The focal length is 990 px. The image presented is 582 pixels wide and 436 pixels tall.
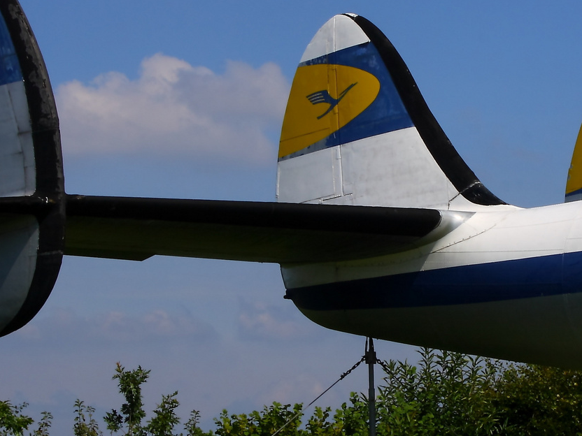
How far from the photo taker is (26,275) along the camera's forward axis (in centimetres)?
853

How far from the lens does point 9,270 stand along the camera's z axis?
8.62 meters

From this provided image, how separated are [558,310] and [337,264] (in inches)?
112

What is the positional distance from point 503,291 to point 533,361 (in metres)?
0.93

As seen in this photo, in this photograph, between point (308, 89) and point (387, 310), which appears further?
point (308, 89)

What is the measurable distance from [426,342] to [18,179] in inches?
187

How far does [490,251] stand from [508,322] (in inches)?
31.0

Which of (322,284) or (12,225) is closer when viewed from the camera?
(12,225)

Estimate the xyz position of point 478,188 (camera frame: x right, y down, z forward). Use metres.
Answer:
(2.20, -0.35, 11.54)

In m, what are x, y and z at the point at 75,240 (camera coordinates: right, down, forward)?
(-2.00, 0.21, 9.60)

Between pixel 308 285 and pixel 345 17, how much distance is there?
12.9 ft

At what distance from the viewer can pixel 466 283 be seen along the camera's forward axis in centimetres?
1043

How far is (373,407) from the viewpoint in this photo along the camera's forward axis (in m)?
13.4

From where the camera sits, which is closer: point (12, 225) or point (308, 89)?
point (12, 225)

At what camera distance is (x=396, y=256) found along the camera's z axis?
435 inches

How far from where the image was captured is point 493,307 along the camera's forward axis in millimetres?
10195

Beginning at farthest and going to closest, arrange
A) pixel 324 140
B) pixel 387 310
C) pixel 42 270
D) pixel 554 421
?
pixel 554 421
pixel 324 140
pixel 387 310
pixel 42 270

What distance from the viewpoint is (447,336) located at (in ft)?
35.5

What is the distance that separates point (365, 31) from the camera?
1317 centimetres

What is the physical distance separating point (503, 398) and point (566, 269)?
20.9 metres

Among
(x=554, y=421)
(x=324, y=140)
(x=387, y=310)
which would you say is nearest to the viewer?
(x=387, y=310)

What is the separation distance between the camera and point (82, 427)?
750 inches

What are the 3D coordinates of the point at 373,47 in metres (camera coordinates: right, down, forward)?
(1.10, -2.25, 13.05)
